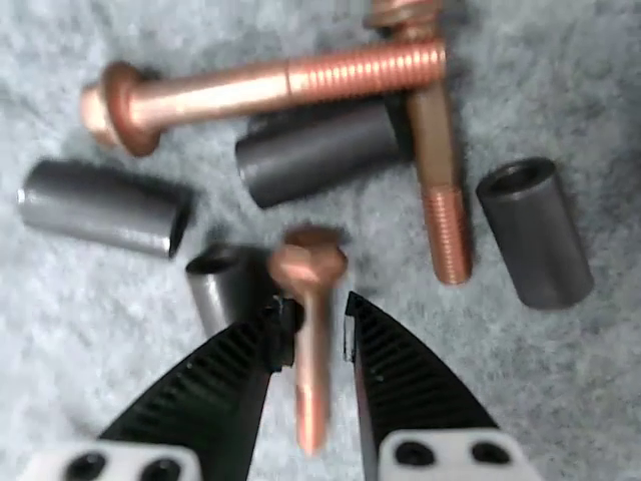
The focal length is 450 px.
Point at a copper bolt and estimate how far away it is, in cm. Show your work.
Location: (127, 110)
Edges: (81, 112), (382, 91)
Span in the image = sqrt((382 - 81)**2 + (112 - 91)**2) = 302 px
Actual span ~ 6.7 cm
Depth = focal length * actual span / span in the image = 450 * 6.7 / 302 = 10.0 cm
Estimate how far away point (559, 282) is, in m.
0.110
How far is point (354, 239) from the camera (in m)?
0.124
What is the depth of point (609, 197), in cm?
11.9
